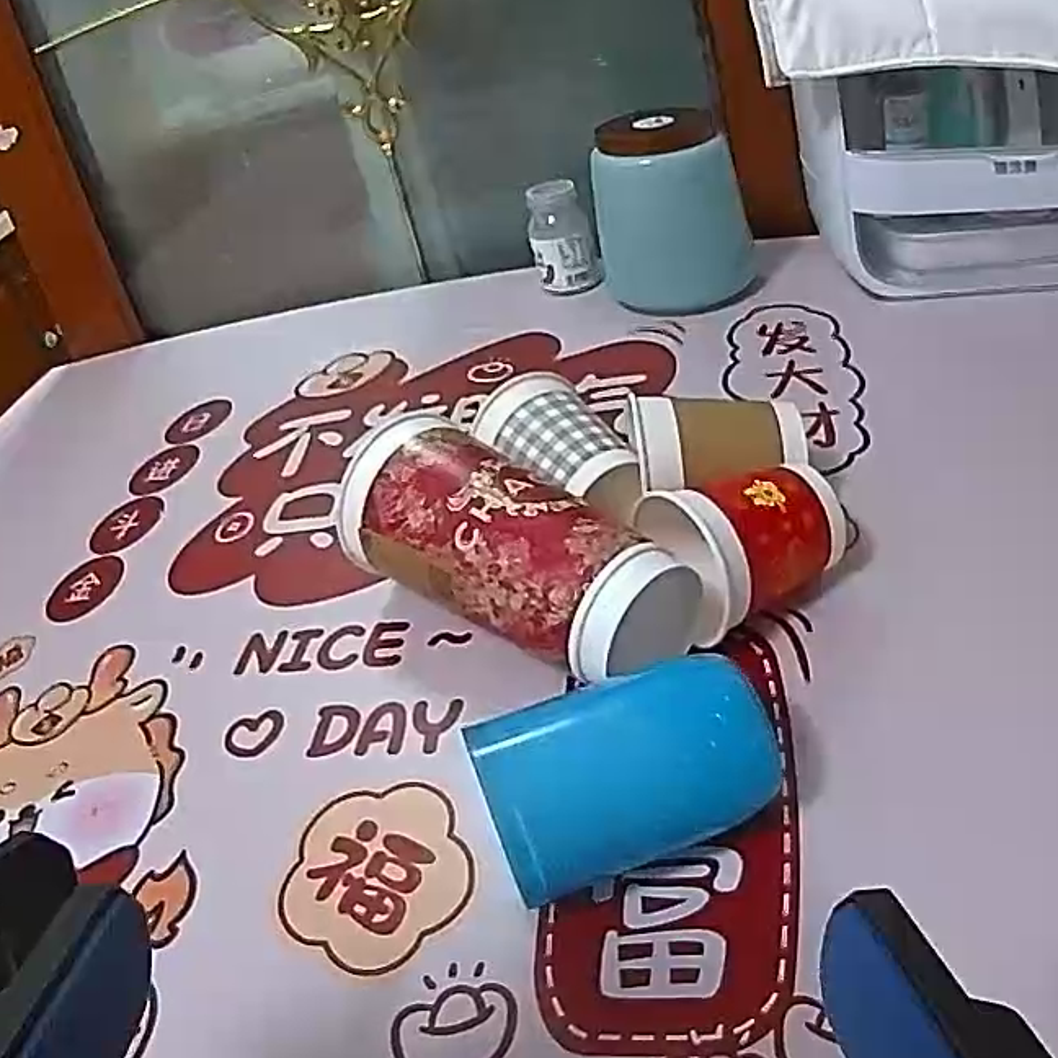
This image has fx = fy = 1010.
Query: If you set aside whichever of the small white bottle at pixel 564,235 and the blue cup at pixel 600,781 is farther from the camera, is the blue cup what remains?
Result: yes
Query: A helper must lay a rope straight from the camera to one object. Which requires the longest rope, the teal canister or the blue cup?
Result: the teal canister
